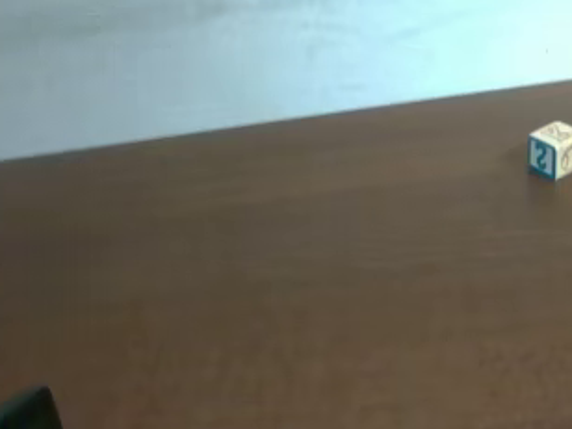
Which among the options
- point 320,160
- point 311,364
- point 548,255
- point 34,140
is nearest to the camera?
point 311,364

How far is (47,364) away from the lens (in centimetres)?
40.4

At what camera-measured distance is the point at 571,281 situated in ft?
1.14

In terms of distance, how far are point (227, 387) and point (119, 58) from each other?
0.39 m

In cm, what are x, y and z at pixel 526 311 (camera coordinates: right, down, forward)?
(14.1, 5.7, 33.9)

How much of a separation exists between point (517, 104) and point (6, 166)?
53.8 centimetres

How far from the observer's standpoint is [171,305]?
1.393ft

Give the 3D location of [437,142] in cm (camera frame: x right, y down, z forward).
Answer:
(13.5, -6.4, 52.0)

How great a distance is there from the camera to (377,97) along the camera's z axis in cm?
60.2

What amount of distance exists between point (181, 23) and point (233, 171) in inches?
6.03

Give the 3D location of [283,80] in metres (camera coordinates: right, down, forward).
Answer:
(-0.001, -0.134, 0.605)

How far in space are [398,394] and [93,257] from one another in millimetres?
284

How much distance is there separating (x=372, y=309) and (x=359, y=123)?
26.0 centimetres

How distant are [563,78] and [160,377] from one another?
0.46 m

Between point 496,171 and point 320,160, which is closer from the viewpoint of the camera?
point 496,171

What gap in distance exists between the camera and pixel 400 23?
55.5 cm

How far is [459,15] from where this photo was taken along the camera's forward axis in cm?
54.4

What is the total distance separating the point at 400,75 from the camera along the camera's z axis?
58.5 cm

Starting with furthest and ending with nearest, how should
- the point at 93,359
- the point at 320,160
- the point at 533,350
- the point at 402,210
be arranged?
1. the point at 320,160
2. the point at 402,210
3. the point at 93,359
4. the point at 533,350

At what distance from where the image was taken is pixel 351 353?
347mm

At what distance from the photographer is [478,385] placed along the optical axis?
0.31m

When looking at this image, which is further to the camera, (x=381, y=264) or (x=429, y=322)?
(x=381, y=264)

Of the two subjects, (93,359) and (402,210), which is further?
(402,210)
